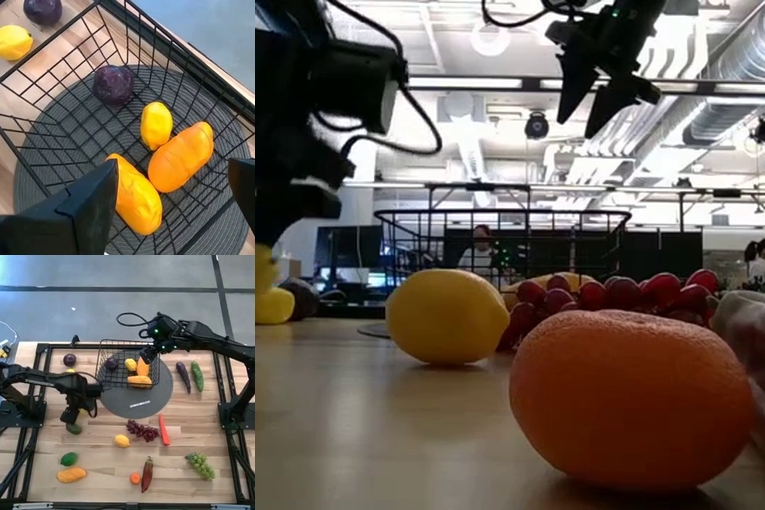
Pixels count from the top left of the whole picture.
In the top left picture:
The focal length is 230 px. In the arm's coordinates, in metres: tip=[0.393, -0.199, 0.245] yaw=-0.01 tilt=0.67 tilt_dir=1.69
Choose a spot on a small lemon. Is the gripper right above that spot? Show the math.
Small lemon: at (156, 124)
Going straight down, the gripper lands at: (177, 188)
Offset right in the picture: about -0.028 m
Offset up in the picture: about 0.087 m
Picture right, in the arm's axes = (cos(yaw), sin(yaw)) = (cos(-0.01), sin(-0.01)) = (1.000, -0.010)
Picture up, in the arm's axes = (-sin(yaw), cos(yaw)) = (0.010, 1.000)
Move = offset right * picture right + offset up * picture up = -0.028 * (1.000, -0.010) + 0.087 * (0.010, 1.000) = (-0.027, 0.087) m
Goal = tip + move = (0.393, -0.199) + (-0.027, 0.087) = (0.366, -0.112) m
Distance to move = sqrt((-0.027)^2 + 0.087^2) = 0.091 m
Lined up (within 0.02 m)? 0.091 >= 0.02, so no
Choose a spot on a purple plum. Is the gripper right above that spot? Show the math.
Purple plum: at (112, 84)
Going straight down, the gripper lands at: (177, 188)
Offset right in the picture: about -0.093 m
Offset up in the picture: about 0.149 m
Picture right, in the arm's axes = (cos(yaw), sin(yaw)) = (cos(-0.01), sin(-0.01)) = (1.000, -0.010)
Picture up, in the arm's axes = (-sin(yaw), cos(yaw)) = (0.010, 1.000)
Move = offset right * picture right + offset up * picture up = -0.093 * (1.000, -0.010) + 0.149 * (0.010, 1.000) = (-0.092, 0.150) m
Goal = tip + move = (0.393, -0.199) + (-0.092, 0.150) = (0.301, -0.049) m
Distance to move = sqrt((-0.092)^2 + 0.150^2) = 0.176 m
Lined up (within 0.02 m)? 0.176 >= 0.02, so no
